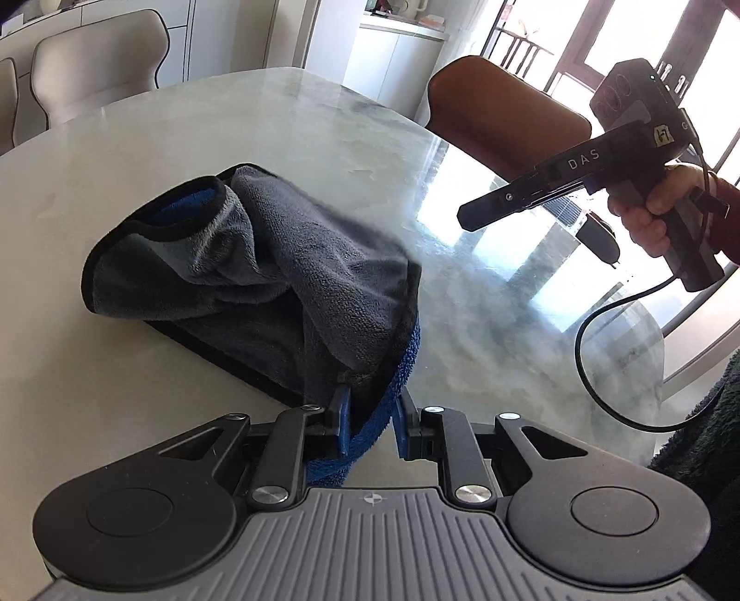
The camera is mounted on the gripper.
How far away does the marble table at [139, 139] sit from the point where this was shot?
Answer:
~329 millimetres
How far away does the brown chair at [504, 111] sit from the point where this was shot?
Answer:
~761 millimetres
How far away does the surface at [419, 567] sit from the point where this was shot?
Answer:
~41 millimetres
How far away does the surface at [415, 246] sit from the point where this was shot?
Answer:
~326 millimetres
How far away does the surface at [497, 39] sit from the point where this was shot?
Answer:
~1620 millimetres
